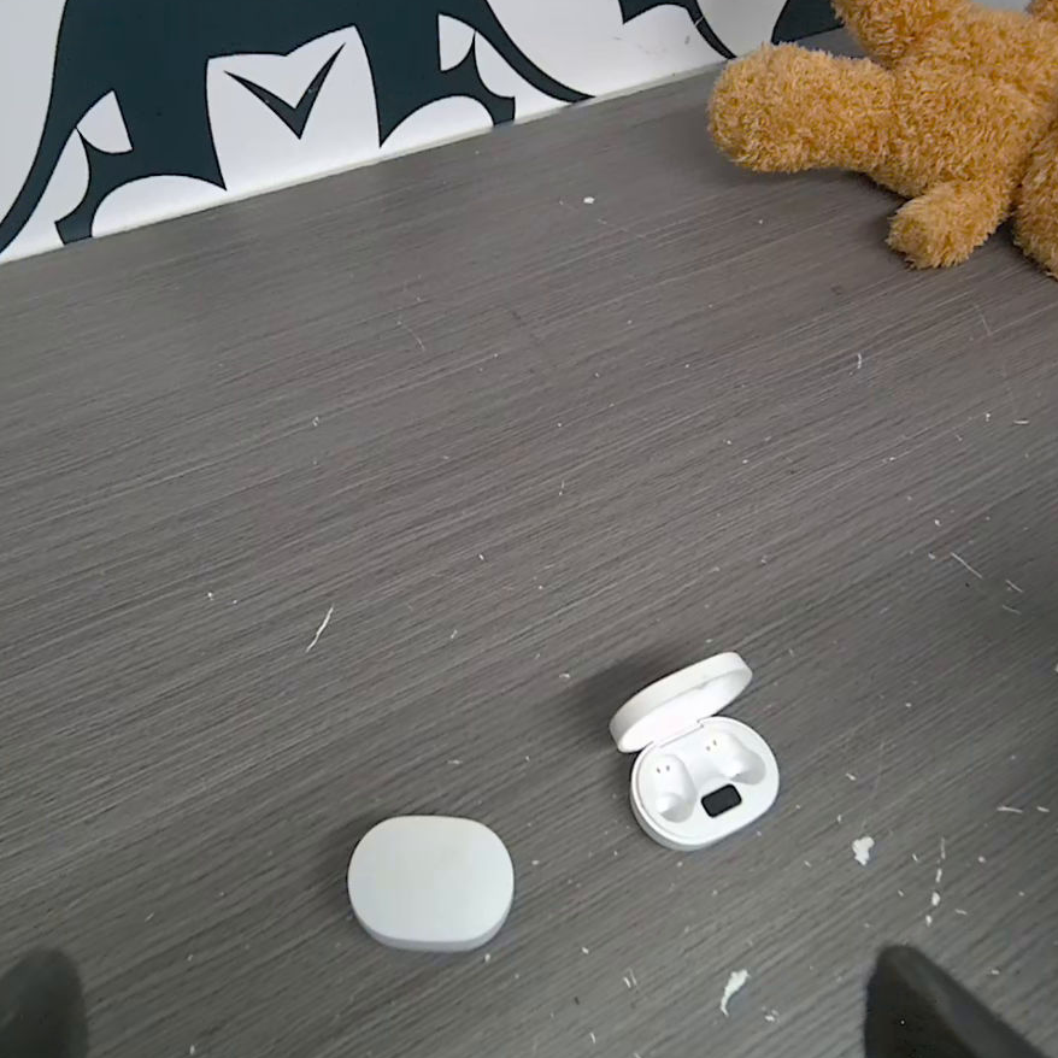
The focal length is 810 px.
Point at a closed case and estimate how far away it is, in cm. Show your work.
Position in the image: (429, 882)
Opposite edges: (347, 878), (514, 889)
Size in the image = sqrt((514 - 347)^2 + (889 - 878)^2) = 167 px
Real size ≈ 6.0 cm
Depth = focal length * real size / size in the image = 810 * 6.0 / 167 = 29.1 cm
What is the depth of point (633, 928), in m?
0.304
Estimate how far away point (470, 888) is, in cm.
28.7
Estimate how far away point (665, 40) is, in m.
0.691
